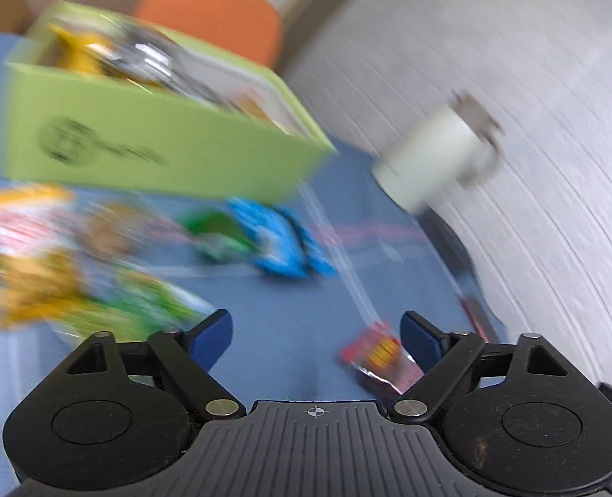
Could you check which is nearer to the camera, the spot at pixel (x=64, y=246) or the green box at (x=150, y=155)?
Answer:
Looks like the spot at pixel (x=64, y=246).
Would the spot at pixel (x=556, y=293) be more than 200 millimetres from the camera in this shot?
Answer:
Yep
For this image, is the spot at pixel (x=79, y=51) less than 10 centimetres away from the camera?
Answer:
Nope
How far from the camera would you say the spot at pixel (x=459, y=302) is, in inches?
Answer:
Its depth is about 20.7 inches.
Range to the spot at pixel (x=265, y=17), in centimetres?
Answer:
Its depth is about 62.2 centimetres.
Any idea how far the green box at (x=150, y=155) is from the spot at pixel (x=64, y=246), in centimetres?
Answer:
They're about 9.9 centimetres apart.
